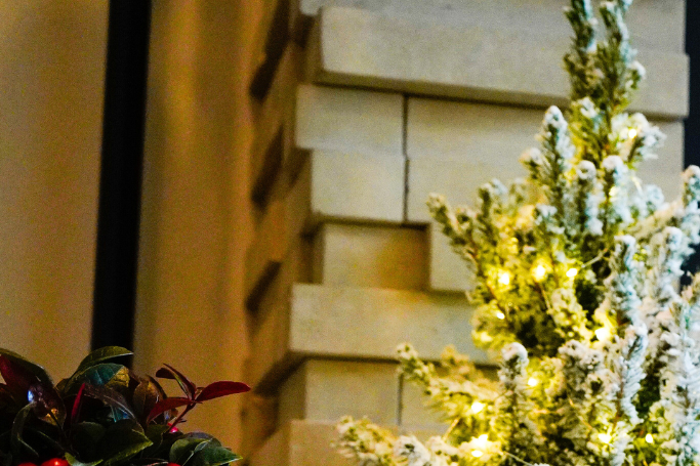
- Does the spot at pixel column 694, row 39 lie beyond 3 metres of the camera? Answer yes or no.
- No
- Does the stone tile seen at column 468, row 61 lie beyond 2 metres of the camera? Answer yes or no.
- No
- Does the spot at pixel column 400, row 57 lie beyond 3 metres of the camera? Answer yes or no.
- No
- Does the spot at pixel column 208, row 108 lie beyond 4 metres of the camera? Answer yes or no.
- No
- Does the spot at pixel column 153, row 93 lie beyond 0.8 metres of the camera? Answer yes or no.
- Yes
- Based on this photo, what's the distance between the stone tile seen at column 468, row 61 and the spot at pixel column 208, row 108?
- 0.354 metres
